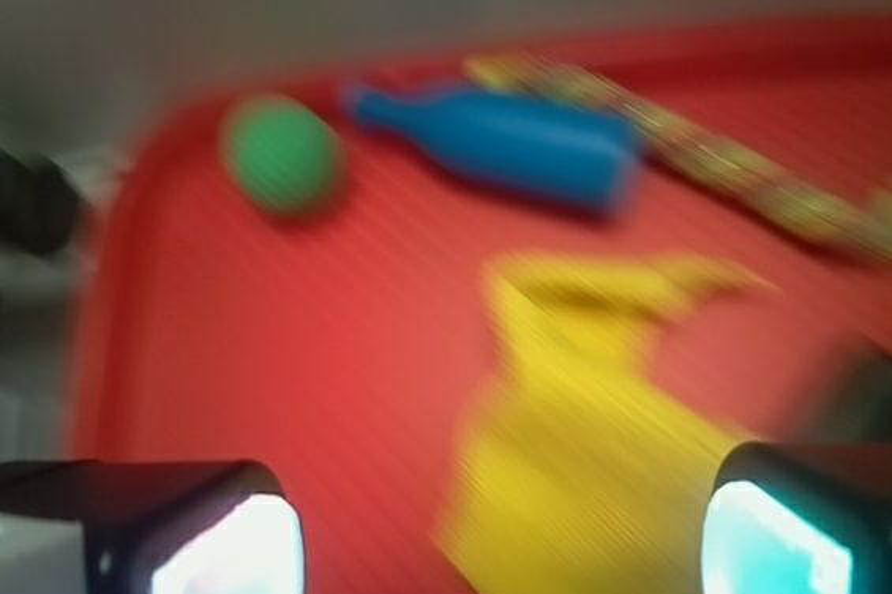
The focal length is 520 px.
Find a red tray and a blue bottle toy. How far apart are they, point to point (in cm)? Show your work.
Red tray: pixel (321, 349), depth ~ 19.2 cm
Blue bottle toy: pixel (553, 152), depth ~ 17.3 cm
Difference in the image plane ~ 10.7 cm
Depth difference = 19.2 - 17.3 = 1.9 cm
Total distance = sqrt(difference in the image plane**2 + depth difference**2) = sqrt(10.7**2 + 1.9**2) = 10.9 cm
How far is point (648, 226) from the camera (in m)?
0.19
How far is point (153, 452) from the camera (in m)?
0.19
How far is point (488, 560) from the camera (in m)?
0.15
